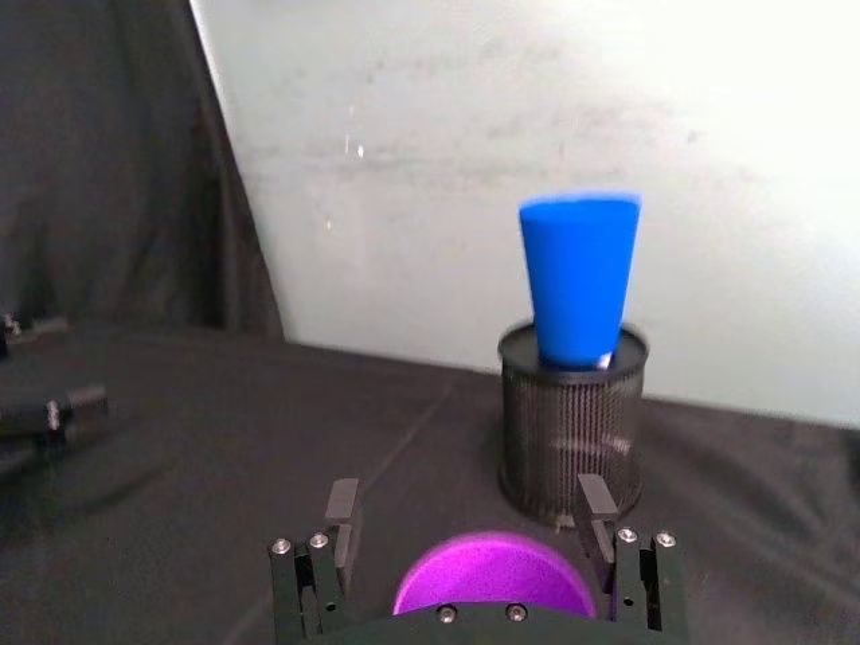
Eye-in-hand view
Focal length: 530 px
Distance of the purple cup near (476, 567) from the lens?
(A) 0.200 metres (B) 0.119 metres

(A)

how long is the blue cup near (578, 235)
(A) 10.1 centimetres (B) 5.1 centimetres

(A)

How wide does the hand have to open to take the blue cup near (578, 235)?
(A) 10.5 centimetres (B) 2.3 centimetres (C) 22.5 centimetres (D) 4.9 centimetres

(D)

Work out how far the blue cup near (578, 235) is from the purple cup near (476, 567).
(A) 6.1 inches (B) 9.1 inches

(A)

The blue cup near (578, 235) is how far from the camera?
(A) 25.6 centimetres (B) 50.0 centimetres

(A)

